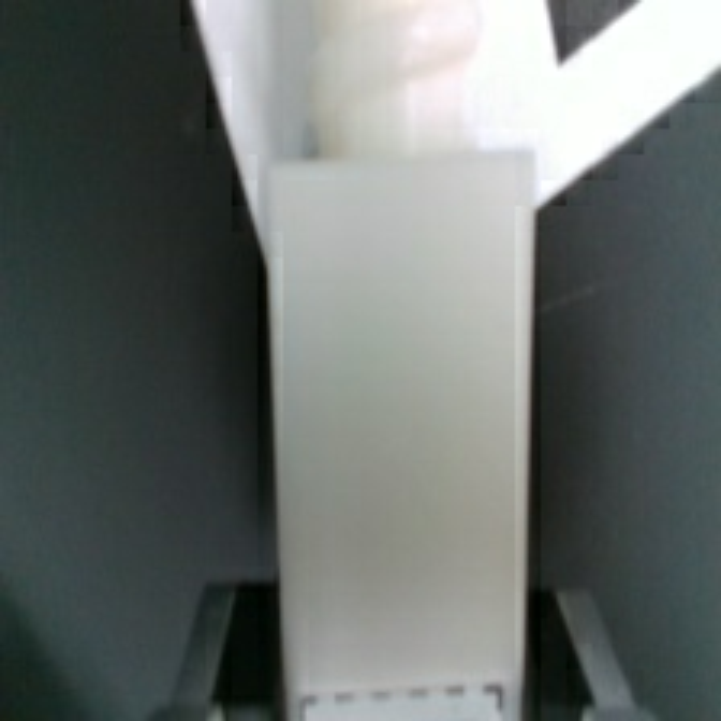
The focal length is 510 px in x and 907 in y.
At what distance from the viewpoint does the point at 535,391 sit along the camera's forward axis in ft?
0.299

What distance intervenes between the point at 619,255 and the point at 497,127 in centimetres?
2.5

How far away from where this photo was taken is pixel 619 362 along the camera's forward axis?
0.297 ft

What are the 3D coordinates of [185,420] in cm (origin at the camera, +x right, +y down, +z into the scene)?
(-3.3, 0.7, 9.4)

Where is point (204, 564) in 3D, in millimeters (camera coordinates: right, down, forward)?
(-31, 23, 97)

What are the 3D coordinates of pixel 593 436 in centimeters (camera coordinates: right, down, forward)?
(4.1, 0.8, 9.2)

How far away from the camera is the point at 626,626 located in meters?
0.097

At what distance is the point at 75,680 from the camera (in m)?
0.101

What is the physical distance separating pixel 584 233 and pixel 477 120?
0.022 meters

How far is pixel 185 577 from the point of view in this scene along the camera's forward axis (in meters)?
0.098

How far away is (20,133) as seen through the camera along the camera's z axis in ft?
0.289

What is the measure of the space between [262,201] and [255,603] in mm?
38

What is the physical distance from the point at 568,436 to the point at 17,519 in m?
0.103

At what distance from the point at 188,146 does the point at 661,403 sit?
0.087 meters

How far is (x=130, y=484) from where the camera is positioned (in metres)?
0.096

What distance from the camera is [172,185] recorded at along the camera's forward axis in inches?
3.49

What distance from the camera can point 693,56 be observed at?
0.275 ft

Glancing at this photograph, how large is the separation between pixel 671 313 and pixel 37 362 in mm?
114
